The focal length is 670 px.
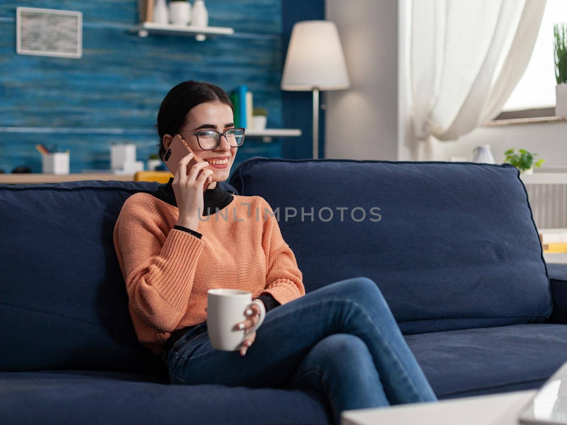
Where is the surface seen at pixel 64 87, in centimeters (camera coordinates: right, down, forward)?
(-125, -71, 383)

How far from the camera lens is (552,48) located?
10.4ft

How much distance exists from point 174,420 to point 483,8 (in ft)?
8.92

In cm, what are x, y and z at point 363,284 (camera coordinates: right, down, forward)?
(15, 14, 128)

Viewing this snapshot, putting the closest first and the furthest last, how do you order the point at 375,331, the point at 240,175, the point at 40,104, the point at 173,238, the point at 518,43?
1. the point at 375,331
2. the point at 173,238
3. the point at 240,175
4. the point at 518,43
5. the point at 40,104

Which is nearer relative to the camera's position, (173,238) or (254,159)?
(173,238)

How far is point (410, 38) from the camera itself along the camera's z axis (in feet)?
11.9

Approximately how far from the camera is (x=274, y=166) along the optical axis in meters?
1.87

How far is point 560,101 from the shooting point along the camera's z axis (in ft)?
9.12

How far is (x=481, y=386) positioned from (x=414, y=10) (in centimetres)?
257

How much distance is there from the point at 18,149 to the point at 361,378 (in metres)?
3.14

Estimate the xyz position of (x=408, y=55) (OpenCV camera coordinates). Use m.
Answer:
(0.69, -0.86, 3.67)

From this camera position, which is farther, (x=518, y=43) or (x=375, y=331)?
(x=518, y=43)

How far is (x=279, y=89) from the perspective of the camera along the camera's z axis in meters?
4.37

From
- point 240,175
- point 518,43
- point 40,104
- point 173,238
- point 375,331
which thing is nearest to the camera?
point 375,331

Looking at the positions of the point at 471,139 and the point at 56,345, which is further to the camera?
the point at 471,139

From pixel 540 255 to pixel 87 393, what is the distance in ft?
4.65

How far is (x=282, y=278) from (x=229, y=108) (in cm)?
44

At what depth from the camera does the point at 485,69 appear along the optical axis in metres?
3.18

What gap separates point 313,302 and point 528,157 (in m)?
1.88

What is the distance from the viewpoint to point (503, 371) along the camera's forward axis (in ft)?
4.81

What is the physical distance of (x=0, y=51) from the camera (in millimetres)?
3681

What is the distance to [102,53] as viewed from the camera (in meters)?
3.90
